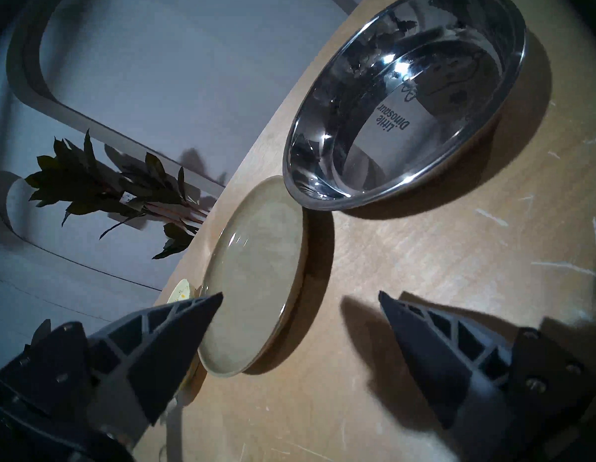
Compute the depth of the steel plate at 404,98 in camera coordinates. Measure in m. ~0.177 m
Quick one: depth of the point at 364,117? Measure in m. ~0.209 m
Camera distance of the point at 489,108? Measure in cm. ~8.4 cm
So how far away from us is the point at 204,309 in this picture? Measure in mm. ~97 mm
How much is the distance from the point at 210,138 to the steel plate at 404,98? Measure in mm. ~1563 mm
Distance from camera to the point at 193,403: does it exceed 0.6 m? no
